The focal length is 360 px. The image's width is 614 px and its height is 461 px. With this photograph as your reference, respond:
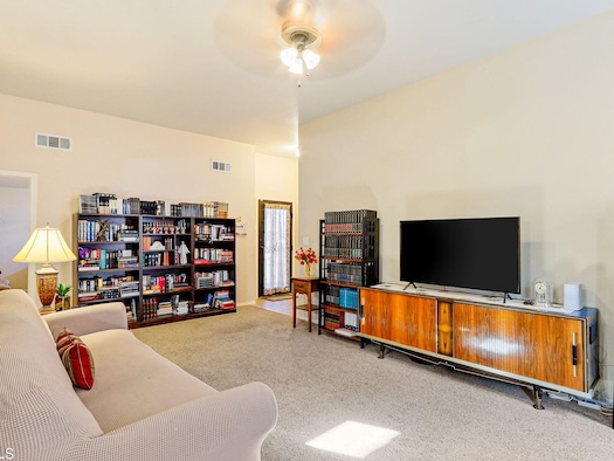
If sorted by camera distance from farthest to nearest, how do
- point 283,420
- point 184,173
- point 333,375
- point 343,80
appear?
point 184,173 > point 343,80 > point 333,375 > point 283,420

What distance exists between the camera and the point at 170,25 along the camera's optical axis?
294 cm

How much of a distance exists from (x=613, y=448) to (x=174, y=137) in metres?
6.10

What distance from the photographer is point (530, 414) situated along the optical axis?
8.63ft

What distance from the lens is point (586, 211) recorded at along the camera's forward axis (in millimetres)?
2837

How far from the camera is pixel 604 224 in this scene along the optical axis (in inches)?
109

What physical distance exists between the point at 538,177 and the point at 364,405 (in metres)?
2.43

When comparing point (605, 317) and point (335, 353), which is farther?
point (335, 353)

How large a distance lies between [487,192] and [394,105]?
1550 mm

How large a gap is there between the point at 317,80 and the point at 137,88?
2133 millimetres

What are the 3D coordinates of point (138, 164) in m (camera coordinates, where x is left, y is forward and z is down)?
(2.56, 5.41, -1.01)

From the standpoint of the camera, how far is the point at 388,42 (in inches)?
125

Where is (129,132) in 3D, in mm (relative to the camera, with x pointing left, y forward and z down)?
(2665, 5330, -1468)

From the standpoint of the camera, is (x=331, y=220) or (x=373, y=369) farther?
(x=331, y=220)

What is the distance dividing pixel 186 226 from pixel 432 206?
12.3 feet

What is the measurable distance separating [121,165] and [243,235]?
2343 mm

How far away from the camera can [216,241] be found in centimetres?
602

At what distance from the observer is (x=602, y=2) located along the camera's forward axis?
8.66 ft

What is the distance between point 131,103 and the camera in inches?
183

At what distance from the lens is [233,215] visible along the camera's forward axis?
6476mm

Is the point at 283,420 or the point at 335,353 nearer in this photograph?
the point at 283,420

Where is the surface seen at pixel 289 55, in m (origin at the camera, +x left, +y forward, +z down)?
(0.14, 2.87, -1.42)

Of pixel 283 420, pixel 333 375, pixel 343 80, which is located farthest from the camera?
pixel 343 80
